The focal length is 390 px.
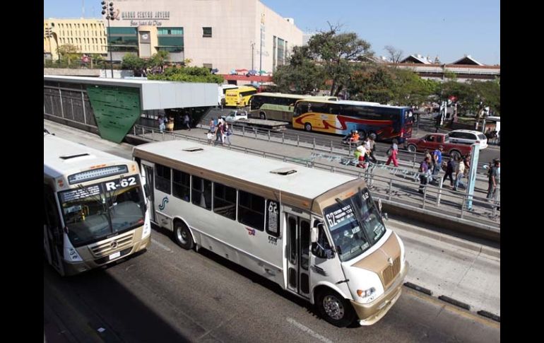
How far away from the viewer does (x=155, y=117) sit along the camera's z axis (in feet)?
101

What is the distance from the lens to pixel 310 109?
3544 centimetres

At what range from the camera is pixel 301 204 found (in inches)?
313

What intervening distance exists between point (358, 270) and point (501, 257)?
5906 millimetres

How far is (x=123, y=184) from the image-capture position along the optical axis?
9836mm

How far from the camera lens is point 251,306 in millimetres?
8453

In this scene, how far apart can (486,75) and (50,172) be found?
60.2 m

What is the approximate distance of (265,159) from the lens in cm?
1121

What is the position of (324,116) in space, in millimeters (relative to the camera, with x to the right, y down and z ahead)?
(4670, -4890, 34469)

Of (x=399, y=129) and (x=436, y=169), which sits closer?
(x=436, y=169)

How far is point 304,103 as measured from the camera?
35875 millimetres

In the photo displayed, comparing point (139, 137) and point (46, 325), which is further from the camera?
point (139, 137)

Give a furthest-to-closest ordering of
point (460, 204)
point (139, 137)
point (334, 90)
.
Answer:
point (334, 90) > point (139, 137) > point (460, 204)

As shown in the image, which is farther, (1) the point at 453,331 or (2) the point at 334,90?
(2) the point at 334,90

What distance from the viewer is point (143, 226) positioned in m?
10.1

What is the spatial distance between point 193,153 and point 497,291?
8899 mm

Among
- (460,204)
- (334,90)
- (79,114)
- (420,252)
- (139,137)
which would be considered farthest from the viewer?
(334,90)

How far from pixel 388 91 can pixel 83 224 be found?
3985 cm

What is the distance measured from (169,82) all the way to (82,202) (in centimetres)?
1905

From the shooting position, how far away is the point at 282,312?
326 inches

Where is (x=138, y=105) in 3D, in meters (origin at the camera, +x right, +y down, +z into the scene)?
(-8.32, -4.11, 24.28)

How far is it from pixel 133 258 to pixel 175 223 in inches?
58.6

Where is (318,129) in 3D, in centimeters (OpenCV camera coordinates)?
(427, -379, 3528)
